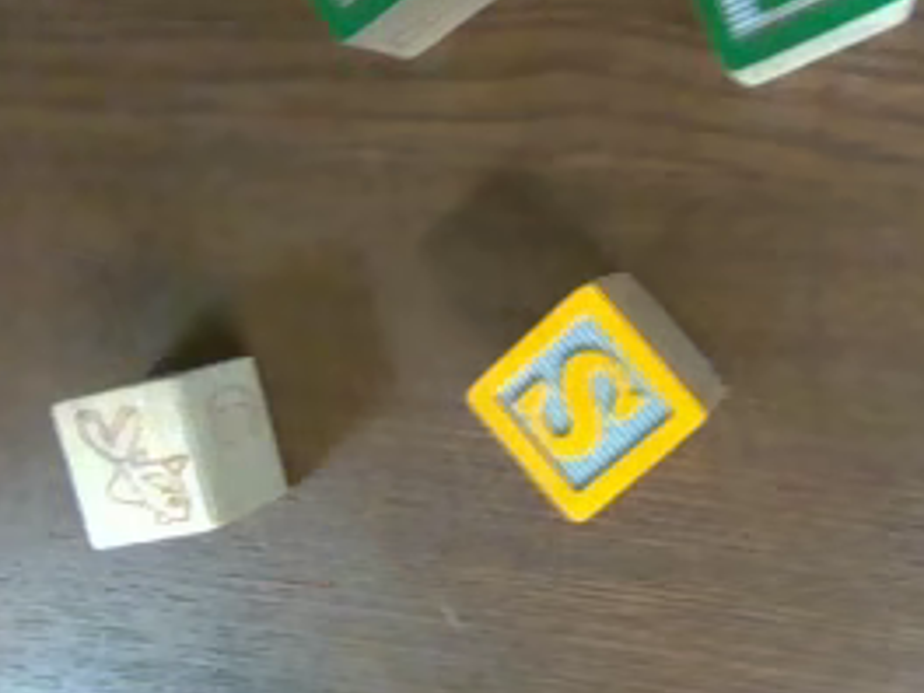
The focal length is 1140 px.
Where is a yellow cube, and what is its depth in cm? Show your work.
Pixel: (603, 390)
Edge pixels: (535, 326), (657, 461)
Span in the image = √((657 − 535)² + (461 − 326)²) = 182 px
Physical span ≈ 3.0 cm
Distance from the camera = focal length × physical span ÷ span in the image = 1140 × 3.0 ÷ 182 = 18.8 cm
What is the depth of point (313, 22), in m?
0.221
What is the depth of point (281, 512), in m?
0.245
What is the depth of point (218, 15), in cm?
22.6
